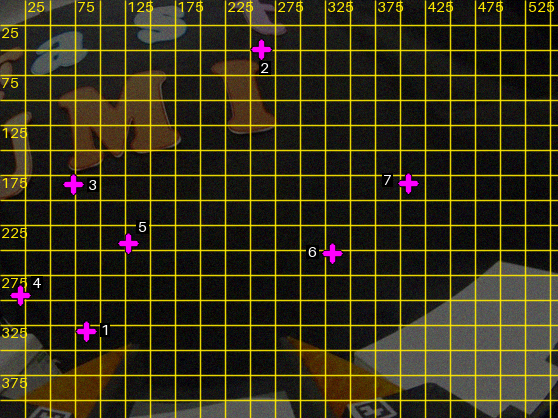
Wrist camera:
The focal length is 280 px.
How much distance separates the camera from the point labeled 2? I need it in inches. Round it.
Approximately 38 inches.
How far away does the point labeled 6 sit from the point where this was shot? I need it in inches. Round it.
Approximately 41 inches.
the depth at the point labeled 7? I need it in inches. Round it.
Approximately 42 inches.
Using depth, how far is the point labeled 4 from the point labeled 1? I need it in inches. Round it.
Approximately 13 inches.
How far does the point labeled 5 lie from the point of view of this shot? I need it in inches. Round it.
Approximately 32 inches.
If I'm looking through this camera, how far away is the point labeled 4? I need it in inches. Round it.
Approximately 28 inches.
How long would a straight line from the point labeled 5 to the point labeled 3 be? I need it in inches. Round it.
Approximately 12 inches.
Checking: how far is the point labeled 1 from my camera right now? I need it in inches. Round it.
Approximately 31 inches.
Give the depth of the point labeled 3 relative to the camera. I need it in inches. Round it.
Approximately 29 inches.
